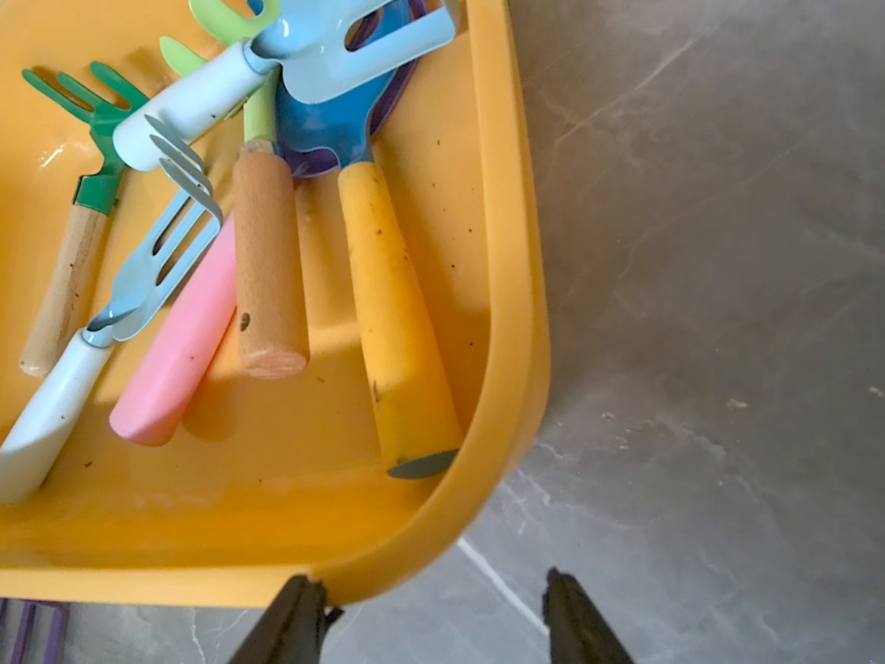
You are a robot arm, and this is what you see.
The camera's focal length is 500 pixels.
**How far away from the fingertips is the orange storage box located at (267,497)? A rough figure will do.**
11 centimeters.

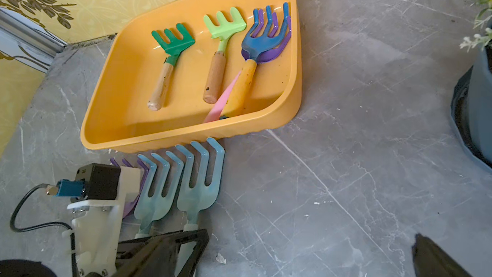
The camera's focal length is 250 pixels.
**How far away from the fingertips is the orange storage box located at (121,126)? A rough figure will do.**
45 centimeters.

